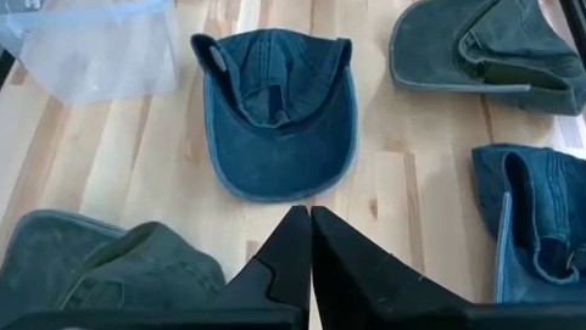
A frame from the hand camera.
In camera coordinates, the spot at pixel (536, 234) has a depth of fourteen inches.
A string stretched from the spot at pixel (211, 100) to the spot at pixel (559, 35) would measure eighteen inches.
The z-distance from the camera to the spot at pixel (211, 100) is sixteen inches.
The camera's distance to the spot at pixel (31, 264) comes out to fourteen inches.
The distance between the lens and the spot at pixel (84, 117) is eighteen inches.
The image puts the spot at pixel (5, 62) at a depth of nineteen inches.
Seen from the camera, the spot at pixel (559, 35) lies at a depth of twenty-one inches.
